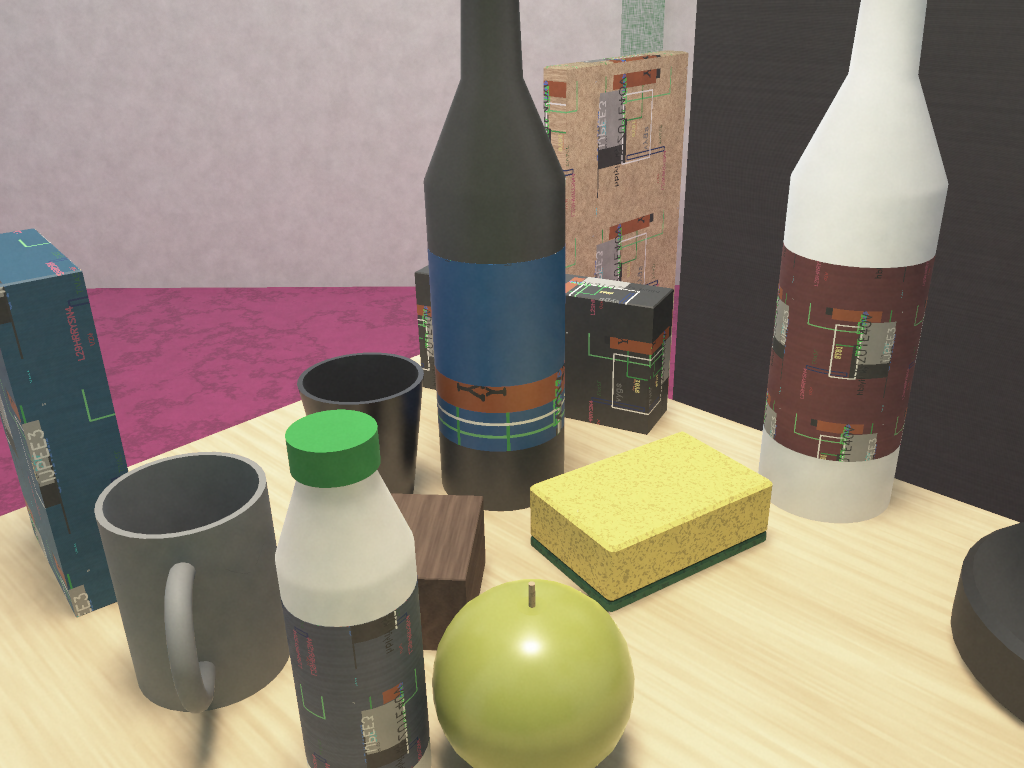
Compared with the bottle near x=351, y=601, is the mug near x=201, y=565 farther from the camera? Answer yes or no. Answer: yes
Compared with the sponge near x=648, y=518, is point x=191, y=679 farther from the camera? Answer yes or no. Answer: no
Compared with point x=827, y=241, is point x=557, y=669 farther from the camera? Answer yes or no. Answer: no
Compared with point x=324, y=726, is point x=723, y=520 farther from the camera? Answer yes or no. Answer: yes
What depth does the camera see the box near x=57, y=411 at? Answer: The depth is 40.8 centimeters.
